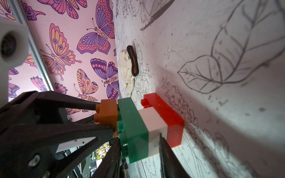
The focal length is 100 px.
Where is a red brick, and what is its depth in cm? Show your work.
Pixel: (168, 112)
Edge pixels: (150, 93), (181, 139)
Size in the image = √((181 − 150)² + (139 − 93)²) = 55 px
Physical size ≈ 6.5 cm
Distance = focal length × physical size ÷ size in the image = 100 × 6.5 ÷ 55 = 11.8 cm
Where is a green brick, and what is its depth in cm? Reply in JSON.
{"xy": [132, 123], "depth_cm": 9.5}
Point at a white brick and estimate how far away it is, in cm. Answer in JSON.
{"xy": [152, 121], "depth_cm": 9.7}
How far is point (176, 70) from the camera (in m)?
0.100
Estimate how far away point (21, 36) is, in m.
0.083
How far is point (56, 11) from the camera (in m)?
0.459
